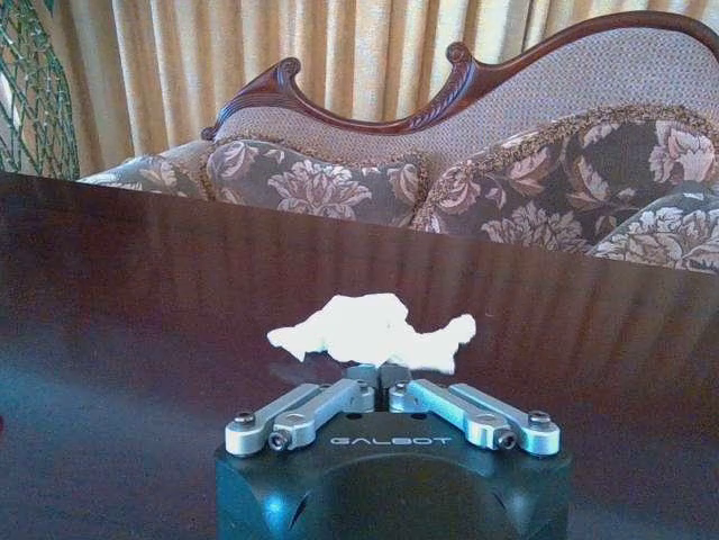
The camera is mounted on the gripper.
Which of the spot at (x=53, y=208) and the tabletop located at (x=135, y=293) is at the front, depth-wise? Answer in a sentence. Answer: The tabletop located at (x=135, y=293) is nearer.
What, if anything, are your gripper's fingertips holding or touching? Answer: Apparently a crumpled white item
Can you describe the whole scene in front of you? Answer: A dark, shiny tabletop fills the lower part of the view, with a crumpled white item on it right at the tips of your black and silver gripper. Behind it is a sofa with a carved wooden frame and floral cushions. Pleated cream or gold curtains hang at the back, and a green lattice-like object stands at the left edge.
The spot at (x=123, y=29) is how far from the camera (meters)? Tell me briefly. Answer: Depth: 2.09 meters.
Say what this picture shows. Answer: Your gripper is reaching over a dark, glossy surface towards a crumpled white item, with an ornate sofa in the background.
